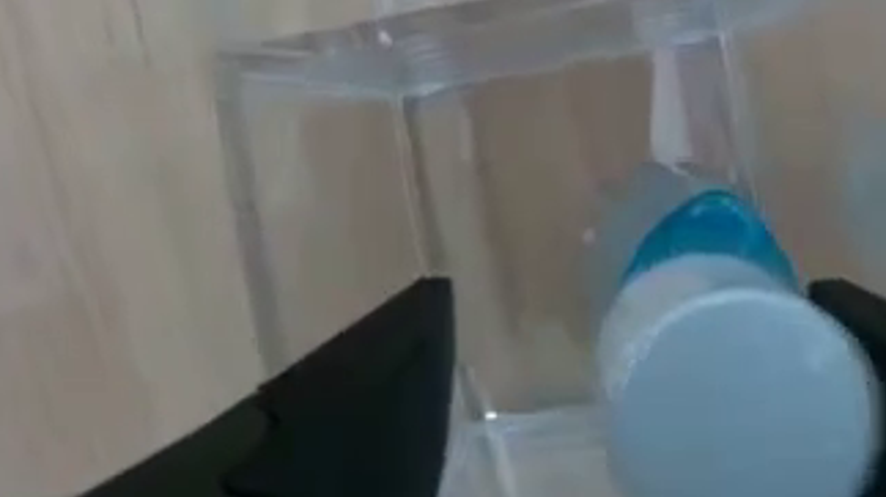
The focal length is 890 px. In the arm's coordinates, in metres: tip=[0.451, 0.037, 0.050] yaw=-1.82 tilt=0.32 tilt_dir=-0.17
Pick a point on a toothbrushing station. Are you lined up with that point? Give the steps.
Toothbrushing station: pixel (591, 91)
Going straight down, the gripper lands at: (644, 318)
Error right in the picture ≈ -0.007 m
Error up in the picture ≈ 0.030 m
Picture right, in the arm's axes = (cos(yaw), sin(yaw)) = (cos(-1.82), sin(-1.82)) = (-0.247, -0.969)
Picture up, in the arm's axes = (-sin(yaw), cos(yaw)) = (0.969, -0.247)
Move = error right × picture right + error up × picture up = -0.007 × (-0.247, -0.969) + 0.030 × (0.969, -0.247) = (0.031, -0.001) m
New position = tip + move = (0.451, 0.037) + (0.031, -0.001) = (0.482, 0.036) m
Distance to move = √(0.031² + (-0.001)²) = 0.031 m
Lined up (within 0.02 m)? 0.031 ≥ 0.02, so no
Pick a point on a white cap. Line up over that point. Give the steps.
White cap: pixel (728, 399)
Going straight down, the gripper lands at: (644, 318)
Error right in the picture ≈ 0.004 m
Error up in the picture ≈ 0.000 m
Picture right, in the arm's axes = (cos(yaw), sin(yaw)) = (cos(-1.82), sin(-1.82)) = (-0.247, -0.969)
Picture up, in the arm's axes = (-sin(yaw), cos(yaw)) = (0.969, -0.247)
Move = error right × picture right + error up × picture up = 0.004 × (-0.247, -0.969) + 0.000 × (0.969, -0.247) = (-0.001, -0.004) m
New position = tip + move = (0.451, 0.037) + (-0.001, -0.004) = (0.450, 0.033) m
Distance to move = √((-0.001)² + (-0.004)²) = 0.004 m
Lined up before moving (within 0.02 m)? 0.004 < 0.02, so yes
